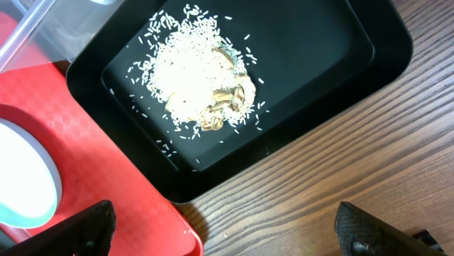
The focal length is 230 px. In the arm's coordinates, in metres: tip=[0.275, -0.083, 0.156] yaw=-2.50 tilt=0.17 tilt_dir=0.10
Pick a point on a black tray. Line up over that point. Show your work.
Black tray: pixel (331, 45)
Where the gripper would land: (247, 109)
Offset right in the image: about 0.076 m
Offset up in the image: about 0.065 m
Image right, in the arm's axes = (cos(yaw), sin(yaw)) = (cos(-2.50), sin(-2.50)) = (-0.801, -0.598)
Image up, in the arm's axes = (-sin(yaw), cos(yaw)) = (0.598, -0.801)
Move = offset right * image right + offset up * image up = 0.076 * (-0.801, -0.598) + 0.065 * (0.598, -0.801) = (-0.022, -0.098) m
New position = tip + move = (0.275, -0.083) + (-0.022, -0.098) = (0.253, -0.181) m
Length of the move = sqrt((-0.022)^2 + (-0.098)^2) = 0.100 m
Lined up before moving (within 0.02 m)? 0.100 >= 0.02, so no
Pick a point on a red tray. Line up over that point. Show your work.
Red tray: pixel (100, 175)
Where the gripper would land: (247, 109)
Offset right in the image: about -0.200 m
Offset up in the image: about -0.105 m
Image right, in the arm's axes = (cos(yaw), sin(yaw)) = (cos(-2.50), sin(-2.50)) = (-0.801, -0.598)
Image up, in the arm's axes = (-sin(yaw), cos(yaw)) = (0.598, -0.801)
Move = offset right * image right + offset up * image up = -0.200 * (-0.801, -0.598) + (-0.105) * (0.598, -0.801) = (0.097, 0.204) m
New position = tip + move = (0.275, -0.083) + (0.097, 0.204) = (0.372, 0.121) m
Length of the move = sqrt(0.097^2 + 0.204^2) = 0.226 m
Lined up before moving (within 0.02 m)? 0.226 >= 0.02, so no
